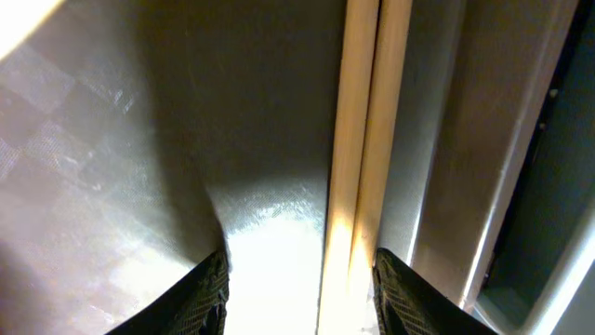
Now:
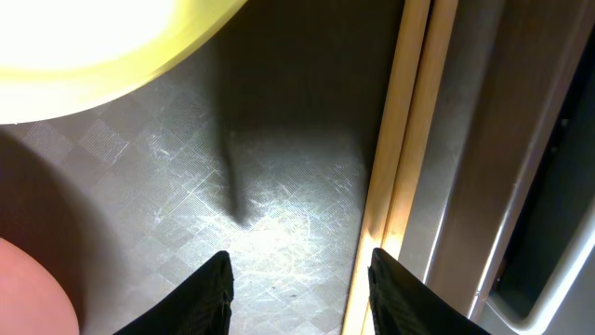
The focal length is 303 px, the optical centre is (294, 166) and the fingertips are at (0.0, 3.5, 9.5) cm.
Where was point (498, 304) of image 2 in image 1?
[488, 310]
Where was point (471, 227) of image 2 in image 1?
[453, 223]
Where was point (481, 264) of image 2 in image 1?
[466, 264]
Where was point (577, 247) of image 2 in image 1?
[584, 237]
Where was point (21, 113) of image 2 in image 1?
out of view
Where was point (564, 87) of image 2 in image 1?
[556, 51]
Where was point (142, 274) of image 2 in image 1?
[70, 308]
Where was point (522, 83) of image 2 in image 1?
[503, 45]
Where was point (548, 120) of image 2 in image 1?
[538, 92]
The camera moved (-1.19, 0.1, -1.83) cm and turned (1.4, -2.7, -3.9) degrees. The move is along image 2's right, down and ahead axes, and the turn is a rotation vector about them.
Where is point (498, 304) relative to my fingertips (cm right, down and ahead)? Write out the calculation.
Same point in image 1: (488, 310)
Lens distortion: small
With the camera's turn undone = (488, 310) rotated by (-1.4, 2.7, 3.9) degrees = (500, 338)
Disparity in y = 338 - 304 = 34 px
Pixels from centre = 338 - 166 = 172 px
Depth = (focal length * move down - pixels from centre * move ahead) / disparity = (303 * 0.1 - 172 * (-1.83)) / 34 = (30.3 - (-314.76)) / 34 = 345.06 / 34 = 10.1 cm
Right of the camera = (x - centre x) * depth / focal length = (498 - 294) * 10.1 / 303 = 6.8 cm
Down from the camera = (y - centre y) * depth / focal length = (304 - 166) * 10.1 / 303 = 4.6 cm
Offset = (right, down, depth) - fingertips = (6.8, 4.6, 10.1) - (0.0, 3.5, 9.5) = (6.8, 1.1, 0.6) cm
Would closing now pinch that exact spot? no
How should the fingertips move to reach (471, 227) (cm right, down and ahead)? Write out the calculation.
Same point in image 1: (453, 223)
Lens distortion: small
With the camera's turn undone = (453, 223) rotated by (-1.4, 2.7, 3.9) degrees = (468, 244)
Disparity in y = 244 - 227 = 17 px
Pixels from centre = 244 - 166 = 78 px
Depth = (focal length * move down - pixels from centre * move ahead) / disparity = (303 * 0.1 - 78 * (-1.83)) / 17 = (30.3 - (-142.74)) / 17 = 173.04 / 17 = 10.2 cm
Right of the camera = (x - centre x) * depth / focal length = (471 - 294) * 10.2 / 303 = 6.0 cm
Down from the camera = (y - centre y) * depth / focal length = (227 - 166) * 10.2 / 303 = 2.1 cm
Offset = (right, down, depth) - fingertips = (6.0, 2.1, 10.2) - (0.0, 3.5, 9.5) = (6.0, -1.4, 0.7) cm
Would closing now pinch that exact spot? no
